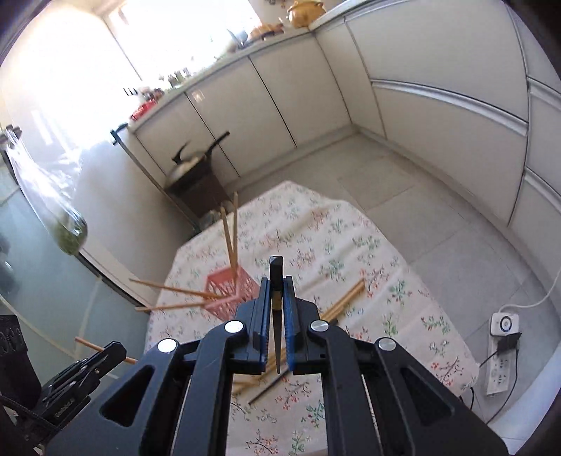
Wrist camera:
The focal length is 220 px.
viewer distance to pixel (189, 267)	58.1 centimetres
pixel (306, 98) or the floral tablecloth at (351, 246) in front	The floral tablecloth at (351, 246)
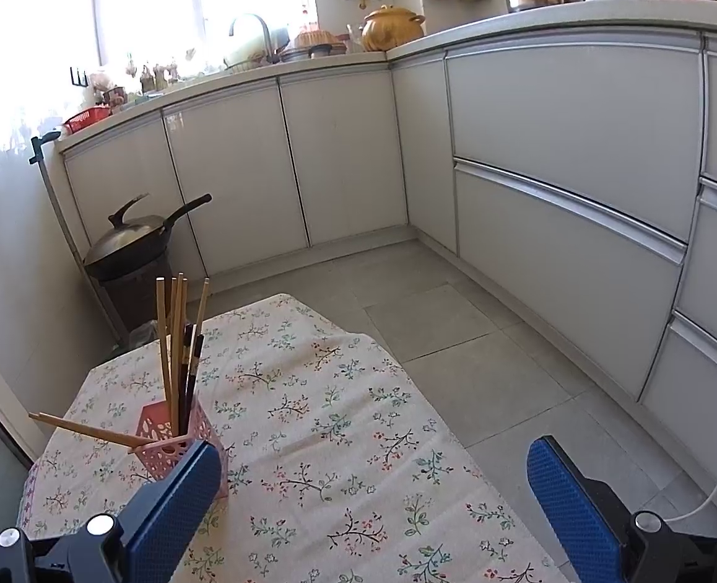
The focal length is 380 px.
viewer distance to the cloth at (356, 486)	35.4 centimetres
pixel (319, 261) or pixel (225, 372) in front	Pixel (225, 372)
